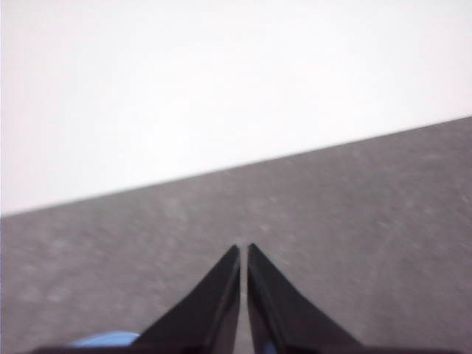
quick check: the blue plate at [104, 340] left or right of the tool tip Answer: left
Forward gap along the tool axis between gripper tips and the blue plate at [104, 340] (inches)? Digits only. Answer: 6.3
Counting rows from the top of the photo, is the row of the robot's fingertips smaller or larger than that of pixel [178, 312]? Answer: smaller
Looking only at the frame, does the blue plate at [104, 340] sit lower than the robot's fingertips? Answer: yes
